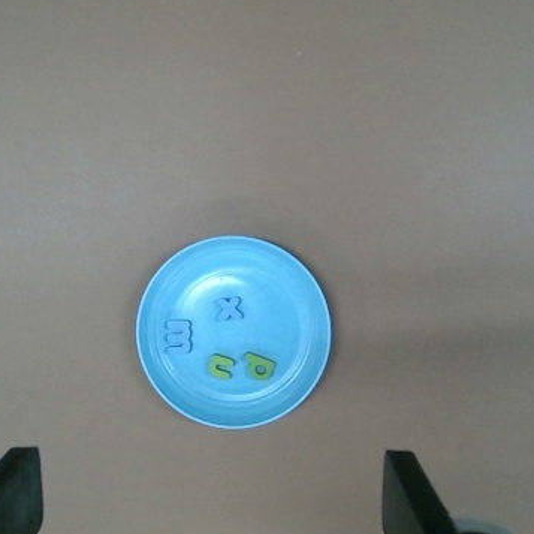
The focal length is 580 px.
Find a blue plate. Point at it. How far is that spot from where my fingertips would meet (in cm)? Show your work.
Where the fingertips would meet: at (212, 483), depth: about 16.4 cm
Blue plate: at (289, 287), depth: about 61.0 cm
Ahead = object depth - fingertip depth = 61.0 - 16.4 = 44.6 cm
Right of the fingertips: about 5.3 cm
Down from the fingertips: about -3.7 cm
Total distance = sqrt(ahead^2 + right^2 + down^2) = sqrt(44.6^2 + 5.3^2 + (-3.7)^2) = 45.1 cm
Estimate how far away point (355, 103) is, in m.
0.604
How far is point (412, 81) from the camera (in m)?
0.601
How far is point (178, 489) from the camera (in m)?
0.630
